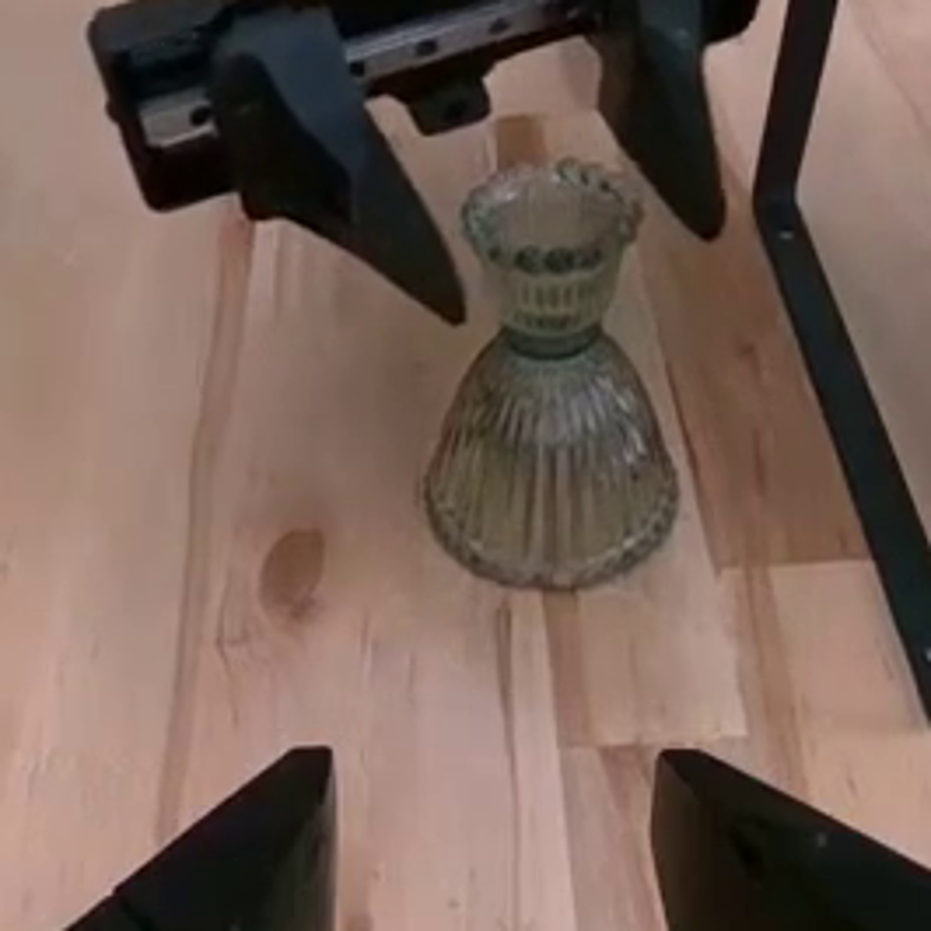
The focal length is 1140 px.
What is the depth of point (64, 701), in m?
0.289
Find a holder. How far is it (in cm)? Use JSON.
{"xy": [547, 407], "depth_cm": 27.4}
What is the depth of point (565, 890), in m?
0.245
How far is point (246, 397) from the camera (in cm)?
35.3
